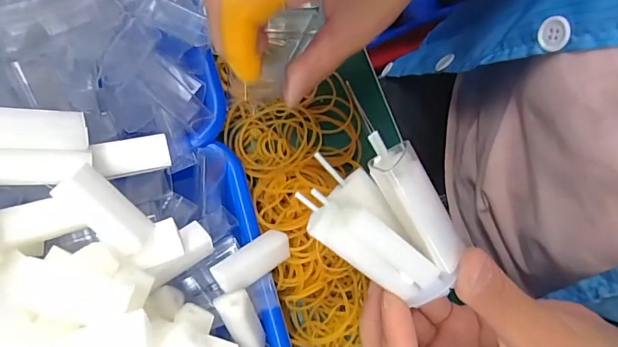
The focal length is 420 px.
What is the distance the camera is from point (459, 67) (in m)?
0.355

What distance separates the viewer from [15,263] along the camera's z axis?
182 millimetres

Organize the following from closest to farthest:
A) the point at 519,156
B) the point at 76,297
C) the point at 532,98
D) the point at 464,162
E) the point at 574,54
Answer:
the point at 76,297, the point at 574,54, the point at 532,98, the point at 519,156, the point at 464,162

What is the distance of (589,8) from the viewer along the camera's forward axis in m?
0.232

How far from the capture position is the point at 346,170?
11.45 inches

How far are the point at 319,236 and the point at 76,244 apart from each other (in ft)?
0.419

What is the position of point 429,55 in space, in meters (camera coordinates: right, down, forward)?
(0.121, -0.119, 0.424)

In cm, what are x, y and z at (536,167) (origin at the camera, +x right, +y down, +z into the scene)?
(15.6, -0.4, 28.9)

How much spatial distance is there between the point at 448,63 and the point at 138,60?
0.846 feet

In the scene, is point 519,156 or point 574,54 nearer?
point 574,54

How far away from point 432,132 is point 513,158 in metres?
0.154

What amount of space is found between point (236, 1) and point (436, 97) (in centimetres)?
31.9

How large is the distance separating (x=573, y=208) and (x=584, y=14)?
4.52 inches

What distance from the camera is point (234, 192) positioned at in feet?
0.881

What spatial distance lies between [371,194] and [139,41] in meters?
0.171

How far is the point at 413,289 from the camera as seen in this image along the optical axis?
0.571ft

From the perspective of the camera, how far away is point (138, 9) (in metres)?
0.251

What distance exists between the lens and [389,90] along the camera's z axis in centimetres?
46.4

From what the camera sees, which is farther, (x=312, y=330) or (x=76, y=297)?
(x=312, y=330)

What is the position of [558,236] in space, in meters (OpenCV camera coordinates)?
(0.166, 0.042, 0.281)

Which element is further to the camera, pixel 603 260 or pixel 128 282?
pixel 603 260

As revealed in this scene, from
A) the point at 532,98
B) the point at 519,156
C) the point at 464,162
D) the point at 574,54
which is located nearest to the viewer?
the point at 574,54

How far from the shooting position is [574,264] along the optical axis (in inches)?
10.68
